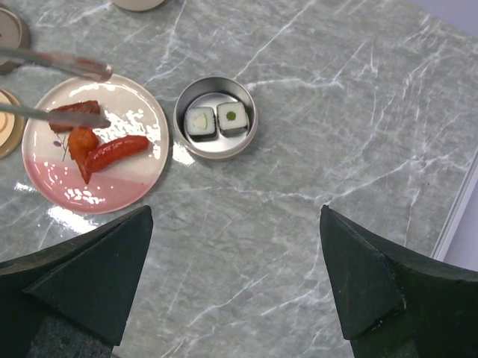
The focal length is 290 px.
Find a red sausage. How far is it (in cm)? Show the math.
Location: (128, 145)
Edge pixels: (85, 164), (146, 137)
Span in the image = √((146 − 85)² + (164 − 137)²) = 67 px
True span ≈ 9.1 cm
Depth = focal length × true span / span in the image = 290 × 9.1 / 67 = 39.4 cm
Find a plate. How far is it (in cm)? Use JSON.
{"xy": [133, 112], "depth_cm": 43.7}
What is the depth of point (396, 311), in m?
0.073
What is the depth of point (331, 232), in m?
0.128
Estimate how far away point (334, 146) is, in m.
0.456
